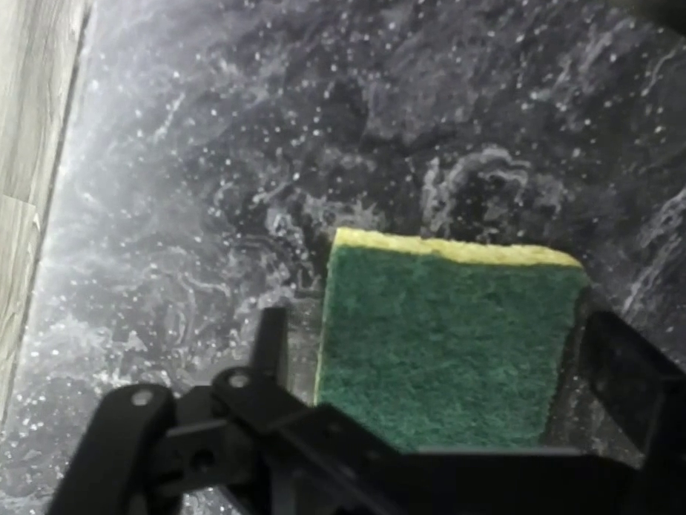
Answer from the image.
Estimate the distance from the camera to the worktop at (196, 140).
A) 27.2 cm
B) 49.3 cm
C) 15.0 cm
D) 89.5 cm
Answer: C
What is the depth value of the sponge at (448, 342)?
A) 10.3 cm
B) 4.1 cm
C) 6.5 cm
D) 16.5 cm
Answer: D
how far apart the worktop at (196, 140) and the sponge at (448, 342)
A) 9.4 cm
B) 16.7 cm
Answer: A
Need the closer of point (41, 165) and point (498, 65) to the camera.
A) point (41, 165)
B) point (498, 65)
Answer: B
